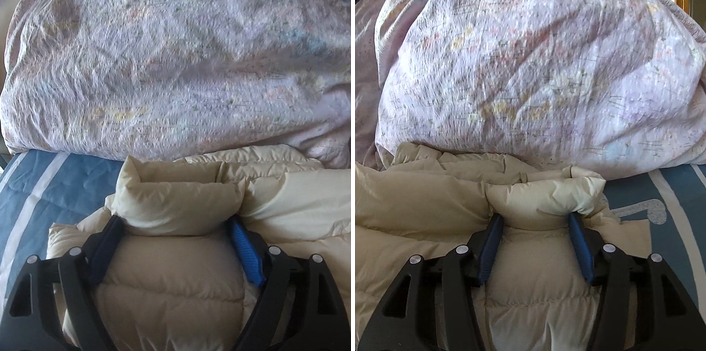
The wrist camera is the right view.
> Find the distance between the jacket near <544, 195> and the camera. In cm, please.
Maybe 11.0cm.
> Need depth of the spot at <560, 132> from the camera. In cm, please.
Approximately 45.3cm.
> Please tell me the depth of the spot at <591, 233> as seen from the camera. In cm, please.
I'd estimate 8.8cm.
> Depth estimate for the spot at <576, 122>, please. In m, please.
Maybe 0.425m.
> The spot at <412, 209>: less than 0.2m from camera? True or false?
true
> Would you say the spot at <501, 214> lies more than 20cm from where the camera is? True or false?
false
